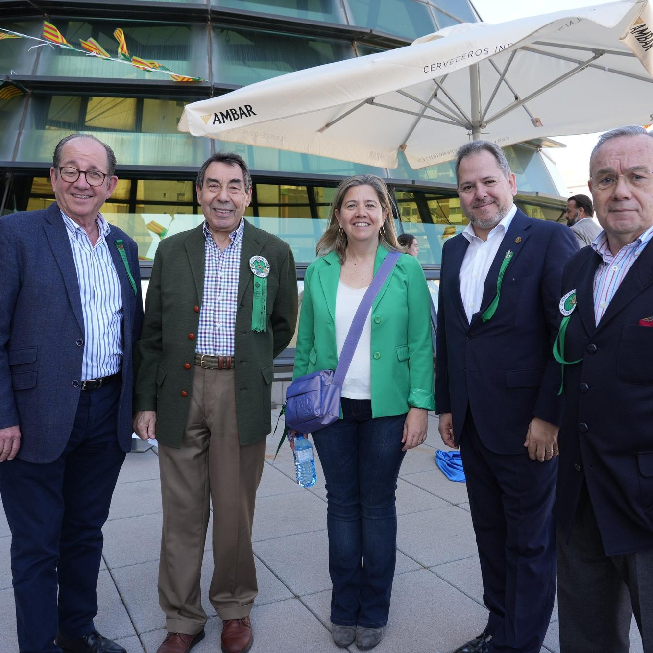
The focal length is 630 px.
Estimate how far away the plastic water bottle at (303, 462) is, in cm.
311.1
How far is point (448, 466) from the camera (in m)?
5.54
